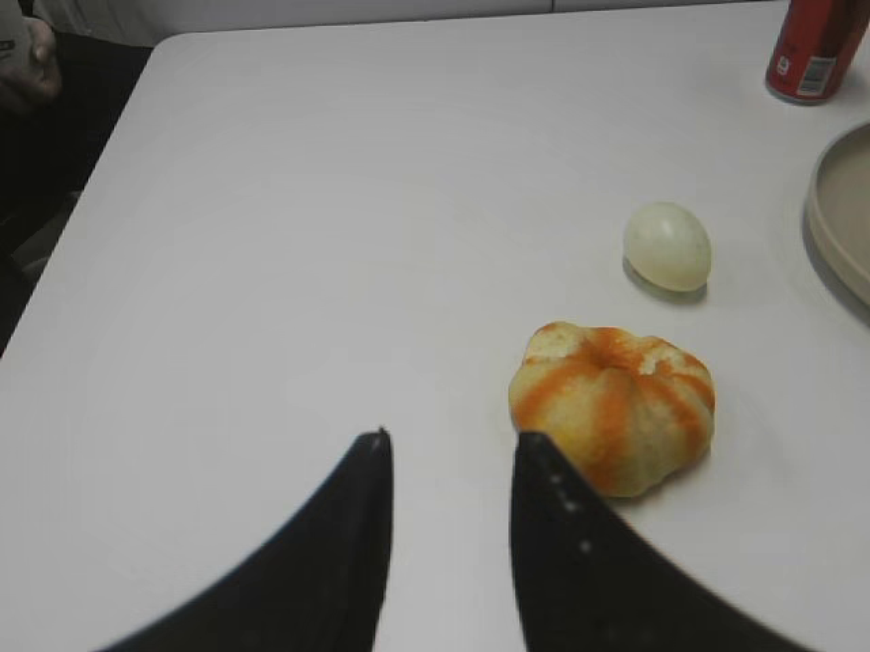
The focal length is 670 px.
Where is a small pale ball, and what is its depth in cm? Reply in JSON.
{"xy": [666, 245], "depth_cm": 37.1}
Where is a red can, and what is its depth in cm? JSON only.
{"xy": [814, 46], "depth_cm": 46.7}
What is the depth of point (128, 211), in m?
0.481
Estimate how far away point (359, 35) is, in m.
0.610
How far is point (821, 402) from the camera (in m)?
0.345
